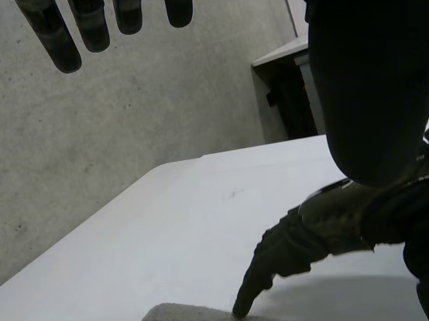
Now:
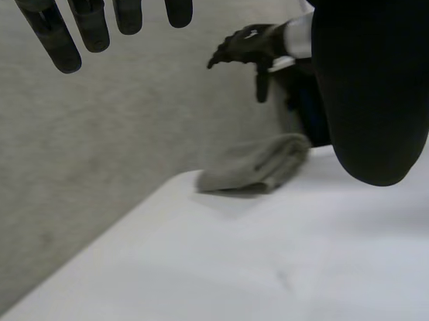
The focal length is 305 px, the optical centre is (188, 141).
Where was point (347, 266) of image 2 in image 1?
hidden
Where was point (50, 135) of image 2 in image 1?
[26, 122]
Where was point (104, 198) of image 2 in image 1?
[81, 188]
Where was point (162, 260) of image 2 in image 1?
[139, 250]
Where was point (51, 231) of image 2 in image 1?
[25, 221]
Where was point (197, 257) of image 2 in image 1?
[175, 247]
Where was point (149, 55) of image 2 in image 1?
[131, 43]
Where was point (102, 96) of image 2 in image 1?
[81, 83]
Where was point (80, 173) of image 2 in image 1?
[57, 162]
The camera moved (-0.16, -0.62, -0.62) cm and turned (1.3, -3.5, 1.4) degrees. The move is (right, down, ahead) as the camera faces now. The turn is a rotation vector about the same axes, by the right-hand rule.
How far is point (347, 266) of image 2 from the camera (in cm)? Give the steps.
Match in image 1: hidden, so can't triangulate
Depth by eye ≈ 33.5 cm
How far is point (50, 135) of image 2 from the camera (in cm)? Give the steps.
Match in image 1: (26, 122)
Lens distortion: small
Without the rotation = (26, 122) rotated by (-1.3, 3.5, -1.4) degrees = (49, 133)
Shift in y = 133 - 135 = -2 px, too small to triangulate
Depth by eye ≈ 69.9 cm
